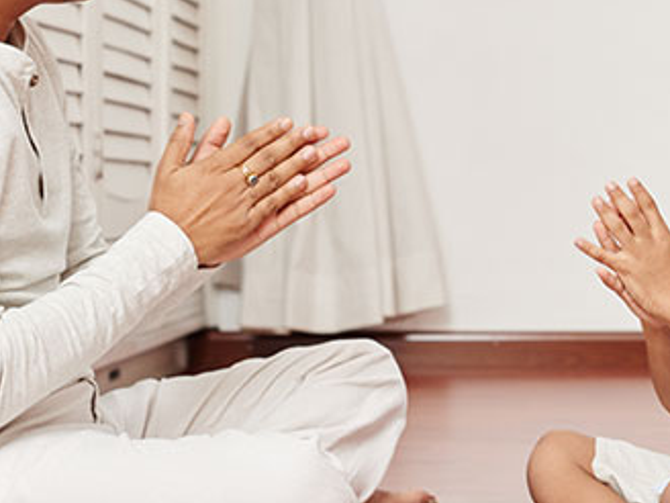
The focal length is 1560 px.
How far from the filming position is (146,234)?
1.51 metres

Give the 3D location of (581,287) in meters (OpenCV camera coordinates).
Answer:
(0.61, 0.09, 3.81)

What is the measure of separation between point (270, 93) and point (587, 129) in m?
0.79

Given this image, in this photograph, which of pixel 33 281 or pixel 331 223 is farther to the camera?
pixel 331 223

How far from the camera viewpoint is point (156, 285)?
1.51 meters

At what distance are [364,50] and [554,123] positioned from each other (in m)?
0.52

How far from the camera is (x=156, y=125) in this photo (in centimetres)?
331

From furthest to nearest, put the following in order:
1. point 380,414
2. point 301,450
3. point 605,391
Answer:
point 605,391
point 380,414
point 301,450

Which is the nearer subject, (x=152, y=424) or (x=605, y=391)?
(x=152, y=424)

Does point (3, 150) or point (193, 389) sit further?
point (193, 389)

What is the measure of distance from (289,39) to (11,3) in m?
2.04

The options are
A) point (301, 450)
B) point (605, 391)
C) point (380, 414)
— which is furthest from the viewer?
point (605, 391)

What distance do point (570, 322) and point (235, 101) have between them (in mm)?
993

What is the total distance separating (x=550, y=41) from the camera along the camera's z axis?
12.5 ft

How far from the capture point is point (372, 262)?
11.8 feet

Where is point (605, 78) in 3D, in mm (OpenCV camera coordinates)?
(672, -428, 3817)

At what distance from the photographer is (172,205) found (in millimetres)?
1534

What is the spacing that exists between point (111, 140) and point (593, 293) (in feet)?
4.51

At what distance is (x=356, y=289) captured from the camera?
3601 millimetres

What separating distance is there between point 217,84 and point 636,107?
1.04m

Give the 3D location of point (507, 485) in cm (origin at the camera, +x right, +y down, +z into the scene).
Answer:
(25, 34, 229)

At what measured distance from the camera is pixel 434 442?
2681 mm

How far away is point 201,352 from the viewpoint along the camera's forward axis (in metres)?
3.77
